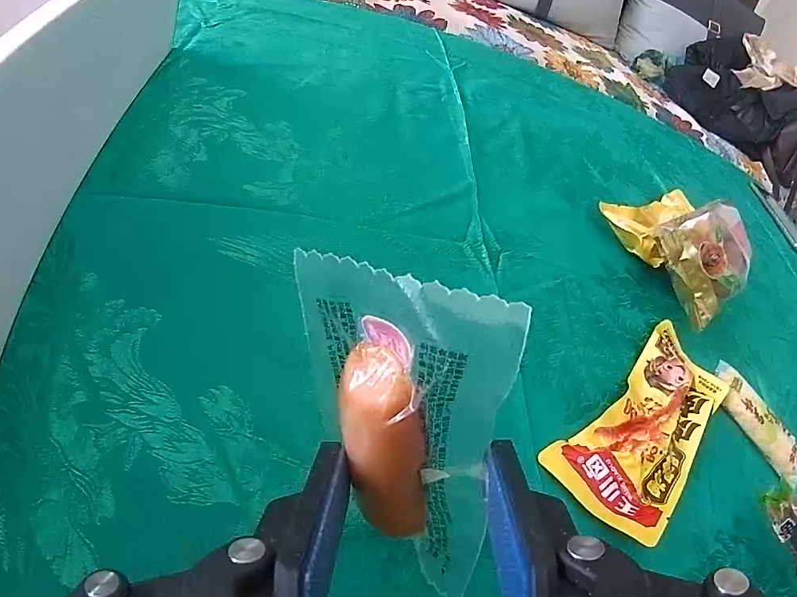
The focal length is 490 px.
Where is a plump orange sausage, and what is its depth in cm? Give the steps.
Location: (384, 453)
Edge pixels: (343, 445), (424, 432)
Apparent span = √((424 - 343)² + (445 - 432)²) = 82 px
Actual span ≈ 1.8 cm
Distance from the camera = focal length · actual span / apparent span = 490 · 1.8 / 82 = 10.8 cm
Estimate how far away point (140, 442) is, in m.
0.155
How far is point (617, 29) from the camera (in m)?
1.197
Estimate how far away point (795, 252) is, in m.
0.565
